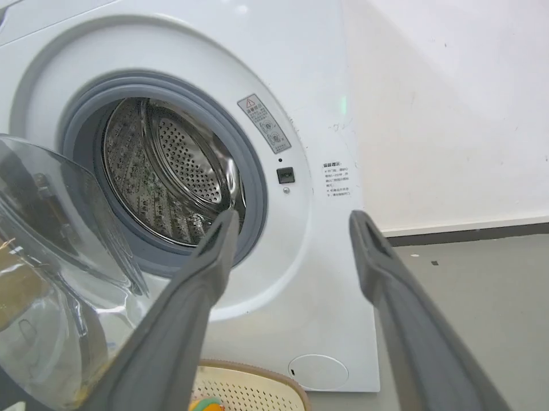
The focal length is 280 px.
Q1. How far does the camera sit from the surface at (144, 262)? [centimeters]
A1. Looks like 49.8 cm.

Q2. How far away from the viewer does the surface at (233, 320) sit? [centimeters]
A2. I'd estimate 49.8 cm.

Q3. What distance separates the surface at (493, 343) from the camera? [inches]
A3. Approximately 22.6 in.

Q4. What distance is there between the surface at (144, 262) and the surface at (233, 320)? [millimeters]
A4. Around 187 mm, point to point.

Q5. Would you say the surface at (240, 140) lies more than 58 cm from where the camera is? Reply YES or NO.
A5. NO.

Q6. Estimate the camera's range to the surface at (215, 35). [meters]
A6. It's roughly 0.310 m from the lens.

